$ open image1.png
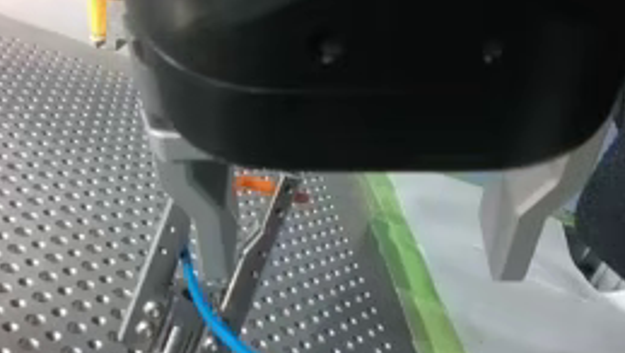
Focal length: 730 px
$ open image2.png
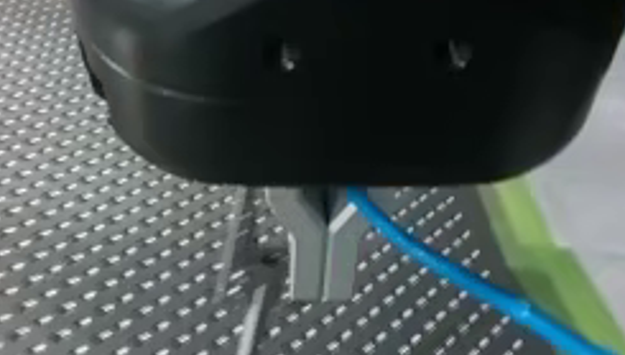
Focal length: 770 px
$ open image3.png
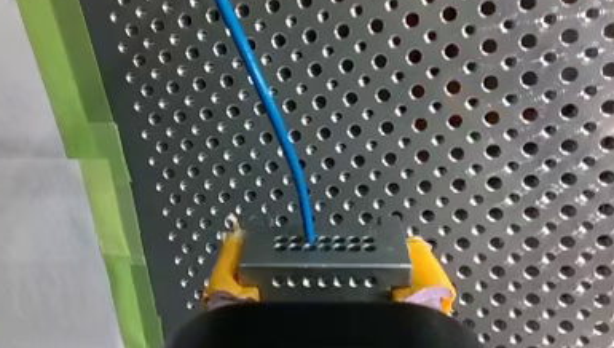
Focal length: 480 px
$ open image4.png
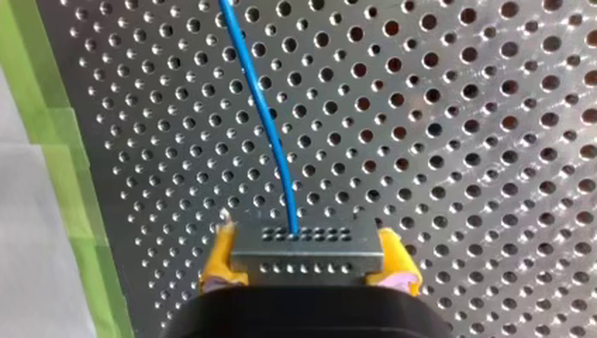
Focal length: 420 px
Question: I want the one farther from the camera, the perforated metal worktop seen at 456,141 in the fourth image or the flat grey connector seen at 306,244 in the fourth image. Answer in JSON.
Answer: {"answer": "perforated metal worktop"}

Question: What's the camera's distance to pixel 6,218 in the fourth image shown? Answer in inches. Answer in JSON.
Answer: {"answer_in": 15.0}

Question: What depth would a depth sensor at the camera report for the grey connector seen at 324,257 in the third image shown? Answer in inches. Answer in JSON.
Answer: {"answer_in": 4.4}

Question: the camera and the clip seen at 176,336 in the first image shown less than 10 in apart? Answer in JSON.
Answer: {"answer": true}

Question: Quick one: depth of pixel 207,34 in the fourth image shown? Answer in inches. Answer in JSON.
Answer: {"answer_in": 10.5}

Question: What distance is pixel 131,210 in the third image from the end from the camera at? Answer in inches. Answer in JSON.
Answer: {"answer_in": 18.8}

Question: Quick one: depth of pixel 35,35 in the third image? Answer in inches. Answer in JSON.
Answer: {"answer_in": 13.6}

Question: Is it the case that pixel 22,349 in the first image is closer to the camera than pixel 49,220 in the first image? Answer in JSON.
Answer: {"answer": true}

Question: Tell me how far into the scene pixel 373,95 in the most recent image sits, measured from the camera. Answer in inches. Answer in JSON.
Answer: {"answer_in": 10.0}

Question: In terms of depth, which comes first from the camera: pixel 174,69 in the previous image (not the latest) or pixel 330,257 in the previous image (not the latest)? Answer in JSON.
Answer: {"answer": "pixel 330,257 in the previous image (not the latest)"}

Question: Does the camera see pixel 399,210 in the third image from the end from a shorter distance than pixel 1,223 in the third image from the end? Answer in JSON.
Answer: {"answer": false}

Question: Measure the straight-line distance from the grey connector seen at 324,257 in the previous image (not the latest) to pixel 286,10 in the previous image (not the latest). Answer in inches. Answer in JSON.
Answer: {"answer_in": 8.4}

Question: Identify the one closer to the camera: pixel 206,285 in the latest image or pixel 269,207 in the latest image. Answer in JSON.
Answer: {"answer": "pixel 206,285 in the latest image"}

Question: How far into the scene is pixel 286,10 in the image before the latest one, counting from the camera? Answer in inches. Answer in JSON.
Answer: {"answer_in": 11.4}

